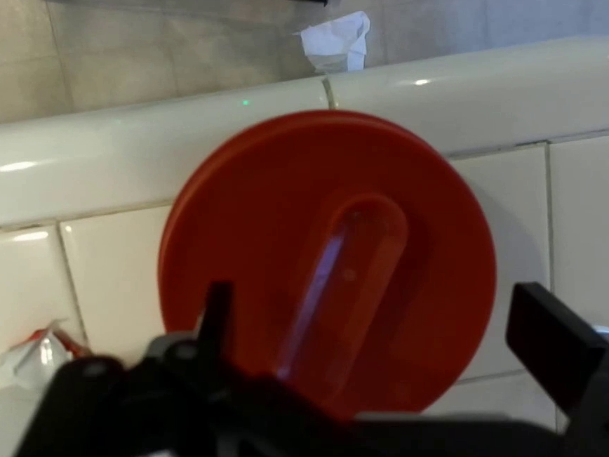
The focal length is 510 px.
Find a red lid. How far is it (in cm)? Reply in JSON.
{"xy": [328, 214], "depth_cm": 16.1}
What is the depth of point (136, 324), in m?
0.24
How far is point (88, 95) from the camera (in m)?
1.09
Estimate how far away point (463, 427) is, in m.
0.09
